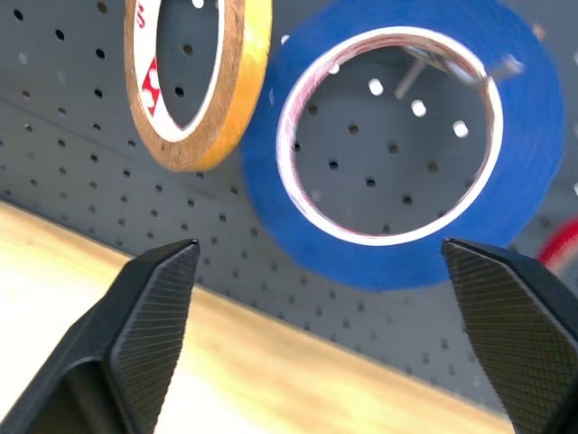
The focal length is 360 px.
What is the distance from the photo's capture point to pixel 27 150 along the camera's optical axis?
0.26 meters

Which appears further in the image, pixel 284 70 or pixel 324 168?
pixel 324 168

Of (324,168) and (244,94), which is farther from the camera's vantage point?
(324,168)

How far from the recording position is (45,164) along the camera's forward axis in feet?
0.86

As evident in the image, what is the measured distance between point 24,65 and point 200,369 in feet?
0.75

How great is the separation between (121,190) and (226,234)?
0.273ft

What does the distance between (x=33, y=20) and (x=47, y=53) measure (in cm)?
1.7

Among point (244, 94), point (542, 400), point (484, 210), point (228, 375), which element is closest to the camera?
point (542, 400)

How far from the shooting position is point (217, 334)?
275 mm

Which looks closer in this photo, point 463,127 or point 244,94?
point 244,94

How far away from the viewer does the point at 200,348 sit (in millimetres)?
261

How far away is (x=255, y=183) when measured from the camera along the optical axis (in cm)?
19.0

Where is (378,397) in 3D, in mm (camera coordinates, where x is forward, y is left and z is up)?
(284, -76, -145)

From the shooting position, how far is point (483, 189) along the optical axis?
15.0cm

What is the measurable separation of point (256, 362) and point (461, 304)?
0.21m

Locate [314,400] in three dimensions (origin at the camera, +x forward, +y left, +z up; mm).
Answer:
(263, -23, -136)

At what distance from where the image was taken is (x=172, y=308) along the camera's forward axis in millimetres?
82

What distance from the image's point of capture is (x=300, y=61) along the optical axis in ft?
0.51

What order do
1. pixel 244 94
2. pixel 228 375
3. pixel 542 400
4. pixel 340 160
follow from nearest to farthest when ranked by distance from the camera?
pixel 542 400 → pixel 244 94 → pixel 340 160 → pixel 228 375

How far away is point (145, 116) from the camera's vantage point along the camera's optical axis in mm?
175

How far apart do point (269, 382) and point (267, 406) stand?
0.058 feet

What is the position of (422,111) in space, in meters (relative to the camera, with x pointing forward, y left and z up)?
(0.173, -0.067, 0.051)

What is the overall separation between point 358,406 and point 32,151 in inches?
12.21
